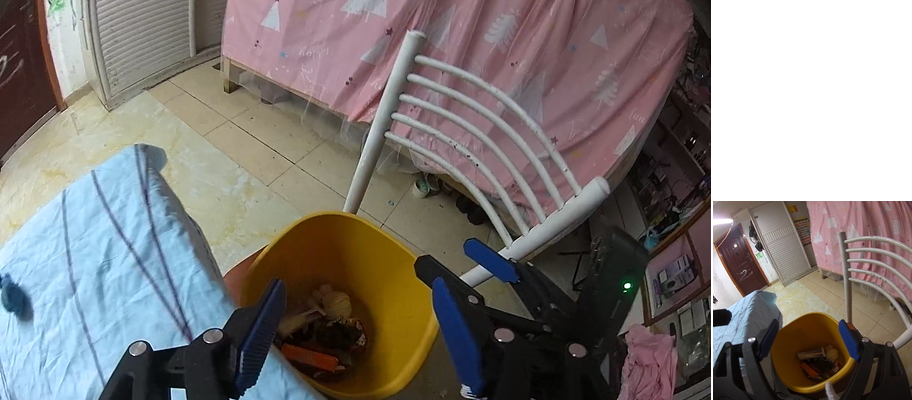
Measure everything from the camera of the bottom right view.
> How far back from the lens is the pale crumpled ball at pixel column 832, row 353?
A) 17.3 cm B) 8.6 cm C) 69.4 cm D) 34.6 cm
D) 34.6 cm
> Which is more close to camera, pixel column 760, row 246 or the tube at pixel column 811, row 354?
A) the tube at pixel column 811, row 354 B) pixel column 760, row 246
A) the tube at pixel column 811, row 354
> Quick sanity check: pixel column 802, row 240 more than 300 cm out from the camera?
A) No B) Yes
A) No
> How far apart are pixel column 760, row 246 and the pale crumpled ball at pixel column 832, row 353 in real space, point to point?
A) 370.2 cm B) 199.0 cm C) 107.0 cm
B) 199.0 cm
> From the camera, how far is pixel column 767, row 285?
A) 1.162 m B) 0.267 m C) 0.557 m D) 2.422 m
D) 2.422 m
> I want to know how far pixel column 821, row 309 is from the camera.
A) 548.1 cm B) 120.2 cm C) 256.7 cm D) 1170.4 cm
B) 120.2 cm
